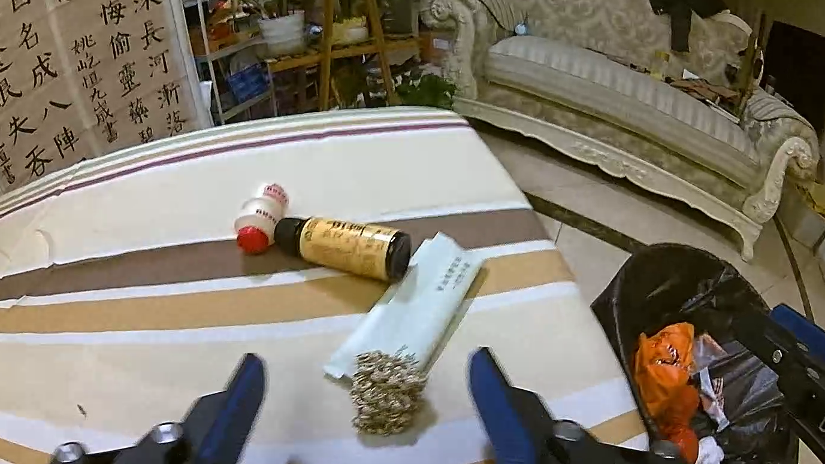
**Question:** Does the red cap at pixel (253, 240) need to be pushed right or left to be horizontally centred in the photo?
A. right B. left
**Answer:** A

**Question:** Can you tell me if the yellow label is narrow enough for a gripper that opens to 5 centimeters?
A. No B. Yes
**Answer:** B

**Question:** Camera directions only: what left/right, up/down and forward/back move takes the red cap at pixel (253, 240) to the yellow label at pixel (346, 246)?
A. 5.1 centimeters right, 0.4 centimeters down and 2.2 centimeters back B. 5.1 centimeters left, 0.4 centimeters down and 2.2 centimeters back
**Answer:** A

